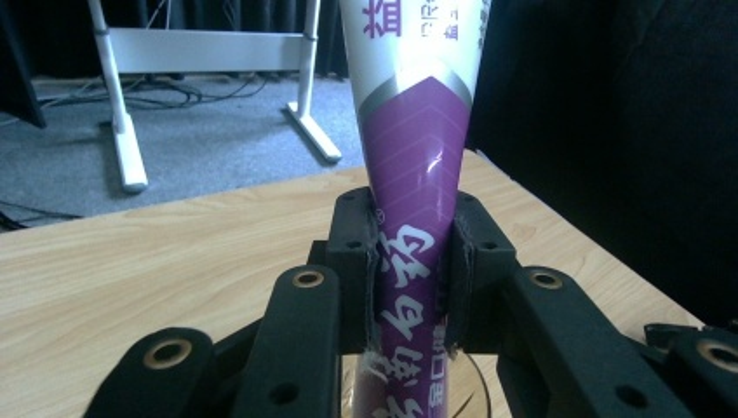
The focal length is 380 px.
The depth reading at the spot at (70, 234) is 33.1cm.
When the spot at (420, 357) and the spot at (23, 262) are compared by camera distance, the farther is the spot at (23, 262).
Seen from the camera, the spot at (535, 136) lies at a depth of 141.3cm.
